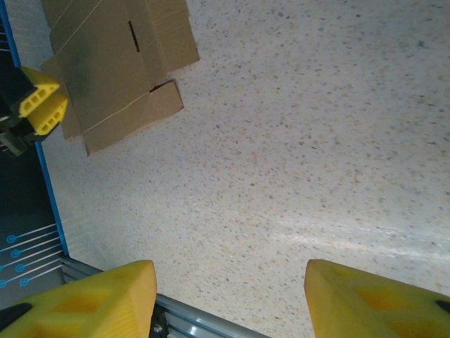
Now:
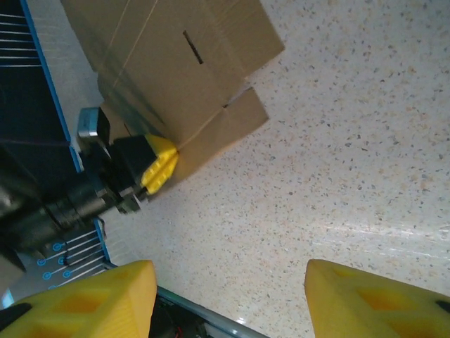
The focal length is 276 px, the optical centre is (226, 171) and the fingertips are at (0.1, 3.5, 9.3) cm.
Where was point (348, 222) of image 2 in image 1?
[298, 210]
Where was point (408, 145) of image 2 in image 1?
[346, 145]
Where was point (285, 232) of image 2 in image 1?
[246, 220]
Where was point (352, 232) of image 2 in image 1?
[302, 219]
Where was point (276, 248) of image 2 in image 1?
[237, 235]
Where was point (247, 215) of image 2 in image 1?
[212, 204]
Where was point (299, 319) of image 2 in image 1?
[254, 299]
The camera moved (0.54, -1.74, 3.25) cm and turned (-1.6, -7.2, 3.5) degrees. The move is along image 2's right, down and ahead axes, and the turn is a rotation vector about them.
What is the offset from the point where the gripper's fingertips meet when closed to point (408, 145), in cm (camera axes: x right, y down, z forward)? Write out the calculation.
Match in image 1: (346, 145)
Lens distortion: small
Corrected for the turn = (346, 145) rotated by (1.6, 7.2, -3.5) degrees = (388, 126)
Disparity in x = 388 - 408 = -20 px
Pixels from centre = 388 - 226 = 162 px
Depth = (focal length × move right - pixels from centre × move ahead) / disparity = (276 × 0.54 - 162 × 3.25) / (-20) = (149.04 - 526.5) / (-20) = -377.46 / (-20) = 18.9 cm
Right of the camera ≈ 12.7 cm
Down from the camera ≈ -1.8 cm
From the fingertips = (right, down, depth) - fingertips = (12.7, -1.8, 18.9) - (0.1, 3.5, 9.3) = (12.6, -5.3, 9.6) cm
Between the fingers? no
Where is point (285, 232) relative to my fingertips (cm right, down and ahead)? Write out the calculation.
Match in image 1: (246, 220)
Lens distortion: small
Corrected for the turn = (246, 220) rotated by (1.6, 7.2, -3.5) degrees = (284, 210)
Disparity in y = 210 - 232 = -22 px
Pixels from centre = 210 - 171 = 39 px
Depth = (focal length × move down - pixels from centre × move ahead) / disparity = (276 × (-1.74) - 39 × 3.25) / (-22) = (-480.24 - 126.75) / (-22) = -606.99 / (-22) = 27.6 cm
Right of the camera = (x - centre x) × depth / focal length = (285 - 226) × 27.6 / 276 = 5.9 cm
Down from the camera = (y - centre y) × depth / focal length = (232 - 171) × 27.6 / 276 = 6.1 cm
From the fingertips = (right, down, depth) - fingertips = (5.9, 6.1, 27.6) - (0.1, 3.5, 9.3) = (5.8, 2.6, 18.3) cm
Between the fingers? no
